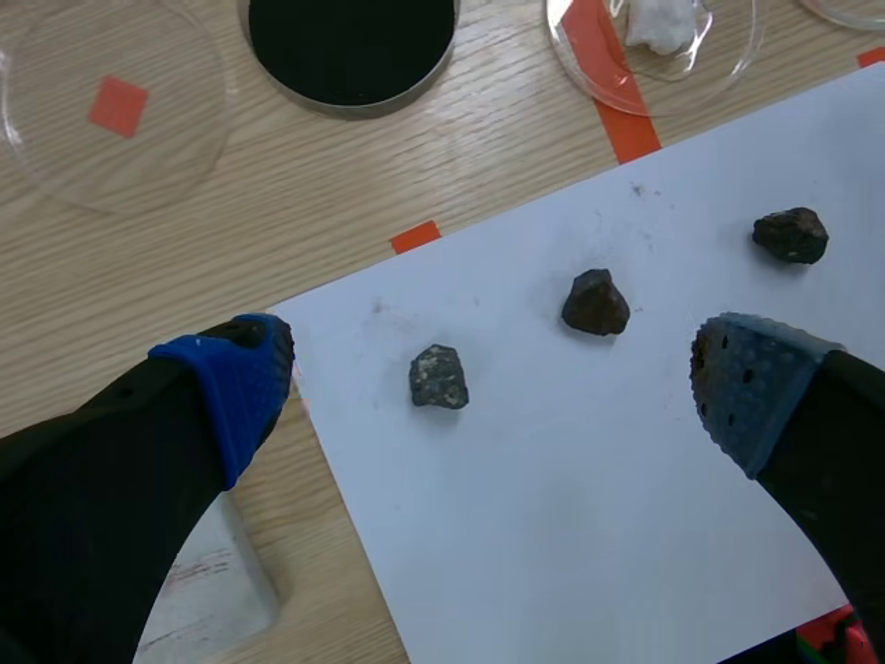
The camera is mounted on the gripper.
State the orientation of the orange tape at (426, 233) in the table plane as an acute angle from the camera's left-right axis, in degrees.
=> 27 degrees
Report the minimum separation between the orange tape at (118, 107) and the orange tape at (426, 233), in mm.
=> 112 mm
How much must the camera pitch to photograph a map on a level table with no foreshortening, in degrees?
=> 3 degrees
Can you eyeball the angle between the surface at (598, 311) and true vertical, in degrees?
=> 51 degrees
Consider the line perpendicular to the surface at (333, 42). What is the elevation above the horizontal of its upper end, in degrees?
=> 87 degrees
